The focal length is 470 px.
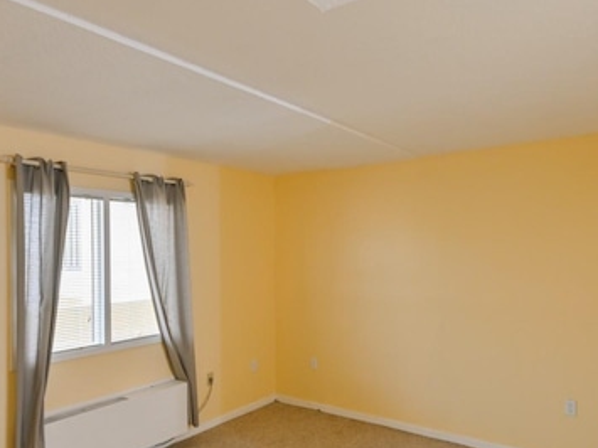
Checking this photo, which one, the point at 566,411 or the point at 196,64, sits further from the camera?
the point at 566,411

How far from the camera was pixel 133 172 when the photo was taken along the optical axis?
11.8 ft

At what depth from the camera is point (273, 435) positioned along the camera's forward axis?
12.6 feet

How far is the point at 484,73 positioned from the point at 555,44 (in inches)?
13.4

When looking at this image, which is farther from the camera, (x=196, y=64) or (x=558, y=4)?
(x=196, y=64)

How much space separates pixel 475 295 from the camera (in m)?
3.54

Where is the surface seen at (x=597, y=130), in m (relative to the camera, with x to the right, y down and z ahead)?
(1.95, -0.60, 3.00)

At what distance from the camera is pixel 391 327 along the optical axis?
158 inches

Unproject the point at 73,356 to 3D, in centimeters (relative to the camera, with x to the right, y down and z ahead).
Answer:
(-149, 89, 322)

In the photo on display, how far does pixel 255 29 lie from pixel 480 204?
97.7 inches

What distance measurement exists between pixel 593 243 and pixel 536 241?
0.36 metres

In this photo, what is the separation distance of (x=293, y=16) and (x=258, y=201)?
318 centimetres

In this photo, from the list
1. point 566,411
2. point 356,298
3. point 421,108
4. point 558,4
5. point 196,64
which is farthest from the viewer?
point 356,298

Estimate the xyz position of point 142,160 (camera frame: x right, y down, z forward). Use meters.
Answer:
(-1.16, -0.46, 3.69)

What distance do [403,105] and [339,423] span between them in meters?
2.84

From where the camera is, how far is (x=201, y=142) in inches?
134

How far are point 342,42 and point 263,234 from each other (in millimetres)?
3110

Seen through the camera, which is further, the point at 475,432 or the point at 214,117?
the point at 475,432

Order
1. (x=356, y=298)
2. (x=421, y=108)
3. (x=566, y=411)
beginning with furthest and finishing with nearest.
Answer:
(x=356, y=298) → (x=566, y=411) → (x=421, y=108)

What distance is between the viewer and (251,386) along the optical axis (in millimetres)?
4513

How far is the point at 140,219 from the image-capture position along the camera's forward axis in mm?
3544

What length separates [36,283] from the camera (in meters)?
2.96

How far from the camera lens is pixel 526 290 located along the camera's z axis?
3.32m
